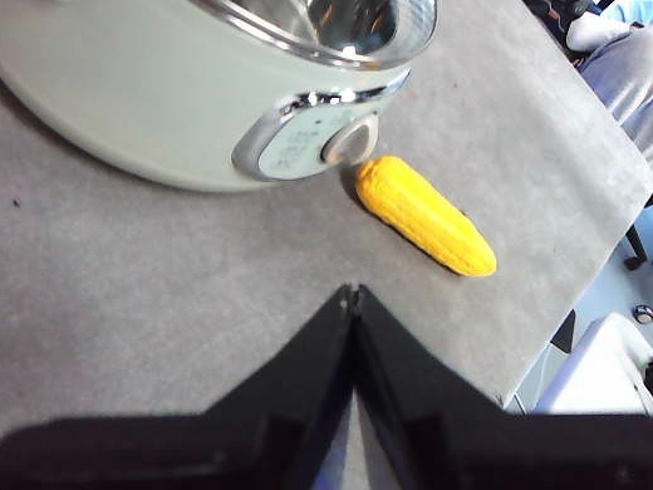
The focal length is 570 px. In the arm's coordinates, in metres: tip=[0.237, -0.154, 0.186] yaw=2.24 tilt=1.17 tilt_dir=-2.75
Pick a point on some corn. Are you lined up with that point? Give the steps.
Corn: at (391, 189)
Going straight down, the gripper lands at: (122, 486)
Offset right in the picture ≈ 0.130 m
Offset up in the picture ≈ 0.207 m
Picture right, in the arm's axes = (cos(yaw), sin(yaw)) = (cos(2.24), sin(2.24)) = (-0.620, 0.784)
Picture up, in the arm's axes = (-sin(yaw), cos(yaw)) = (-0.784, -0.620)
Move = offset right · picture right + offset up · picture up = 0.130 · (-0.620, 0.784) + 0.207 · (-0.784, -0.620) = (-0.243, -0.026) m
Goal = tip + move = (0.237, -0.154) + (-0.243, -0.026) = (-0.006, -0.180) m
Length of the move = √((-0.243)² + (-0.026)²) = 0.244 m
Lined up (within 0.02 m)? 0.244 ≥ 0.02, so no
